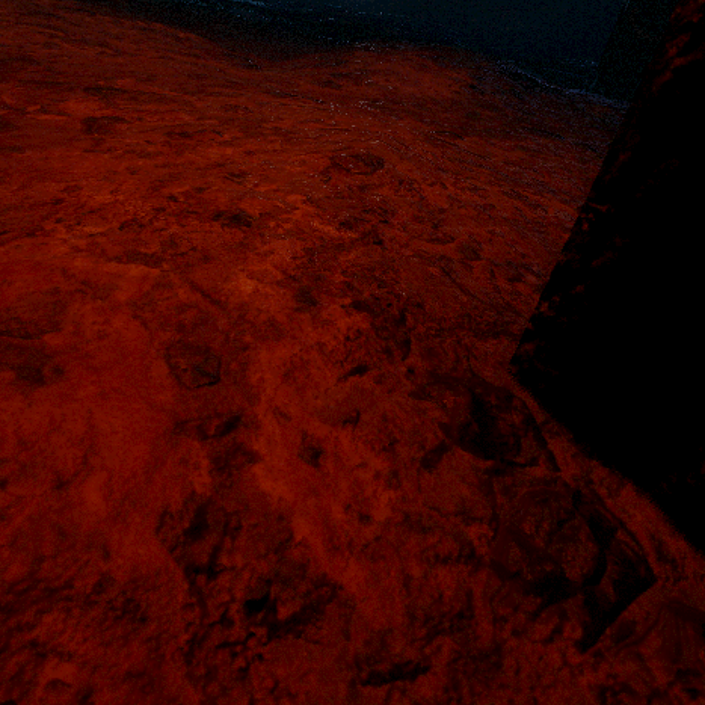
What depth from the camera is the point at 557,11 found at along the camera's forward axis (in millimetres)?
7137

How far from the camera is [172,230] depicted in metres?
0.87

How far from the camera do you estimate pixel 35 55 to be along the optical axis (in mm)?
1933

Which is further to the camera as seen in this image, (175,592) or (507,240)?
(507,240)

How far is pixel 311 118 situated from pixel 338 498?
5.10 feet

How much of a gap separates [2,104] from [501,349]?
1652 millimetres

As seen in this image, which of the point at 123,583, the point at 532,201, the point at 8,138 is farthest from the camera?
the point at 532,201

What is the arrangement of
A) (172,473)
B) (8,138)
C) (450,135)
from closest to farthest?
(172,473) < (8,138) < (450,135)

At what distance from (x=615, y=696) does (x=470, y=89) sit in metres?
2.96

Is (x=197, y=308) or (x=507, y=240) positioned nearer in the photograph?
(x=197, y=308)

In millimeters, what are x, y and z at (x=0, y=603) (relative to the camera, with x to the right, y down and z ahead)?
(-308, 218, 422)

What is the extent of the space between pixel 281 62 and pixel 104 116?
1753mm

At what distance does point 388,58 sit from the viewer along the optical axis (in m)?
2.99

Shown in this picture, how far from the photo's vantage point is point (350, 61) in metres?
2.91

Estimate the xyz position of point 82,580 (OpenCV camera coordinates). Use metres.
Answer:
(-0.25, 0.21, 0.44)

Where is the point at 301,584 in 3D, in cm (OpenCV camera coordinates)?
(-5, 23, 48)

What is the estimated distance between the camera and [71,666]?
0.40 meters

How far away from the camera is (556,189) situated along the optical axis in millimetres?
1731

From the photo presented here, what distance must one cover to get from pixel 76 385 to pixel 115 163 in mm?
810

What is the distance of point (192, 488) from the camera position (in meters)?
0.52

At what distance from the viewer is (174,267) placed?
0.78m

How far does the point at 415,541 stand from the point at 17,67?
224cm

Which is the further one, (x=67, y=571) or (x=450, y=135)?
(x=450, y=135)
